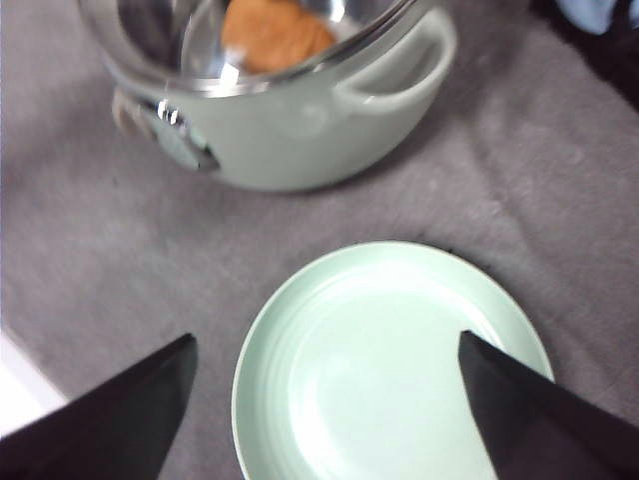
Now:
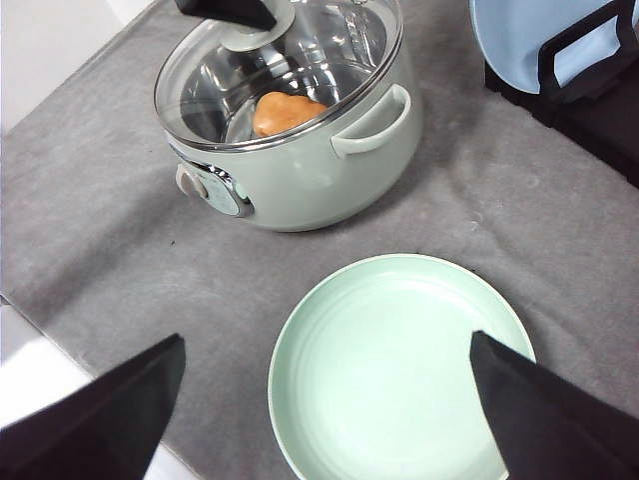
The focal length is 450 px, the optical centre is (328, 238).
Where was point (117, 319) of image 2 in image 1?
[47, 277]
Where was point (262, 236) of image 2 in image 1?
[228, 188]
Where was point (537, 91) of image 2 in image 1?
[601, 30]
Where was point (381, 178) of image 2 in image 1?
[389, 139]
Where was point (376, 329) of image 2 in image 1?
[366, 331]
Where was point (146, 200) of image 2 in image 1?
[79, 118]
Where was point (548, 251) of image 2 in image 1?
[583, 252]
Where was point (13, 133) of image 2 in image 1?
out of view
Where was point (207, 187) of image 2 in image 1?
[156, 131]
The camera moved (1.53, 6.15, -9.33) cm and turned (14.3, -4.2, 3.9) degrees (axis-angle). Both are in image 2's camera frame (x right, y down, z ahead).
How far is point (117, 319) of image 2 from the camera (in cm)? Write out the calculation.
Same point in image 1: (47, 277)
Lens distortion: small
Without the rotation = (47, 277) rotated by (-14.3, 4.2, -3.9) degrees = (83, 410)
Shift in y = 410 - 319 = 91 px
Pixels from centre = 410 - 238 = 172 px
Depth = (focal length · move down - pixels from centre · move ahead) / shift = (450 · 6.15 - 172 · (-9.33)) / 91 = (2767.5 - (-1604.76)) / 91 = 4372.26 / 91 = 48.0 cm
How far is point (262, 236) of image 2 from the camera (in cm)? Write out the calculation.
Same point in image 1: (228, 188)
Lens distortion: small
Without the rotation = (228, 188) rotated by (-14.3, 4.2, -3.9) degrees = (263, 307)
Shift in y = 307 - 236 = 71 px
Pixels from centre = 307 - 238 = 69 px
Depth = (focal length · move down - pixels from centre · move ahead) / shift = (450 · 6.15 - 69 · (-9.33)) / 71 = (2767.5 - (-643.77)) / 71 = 3411.27 / 71 = 48.0 cm
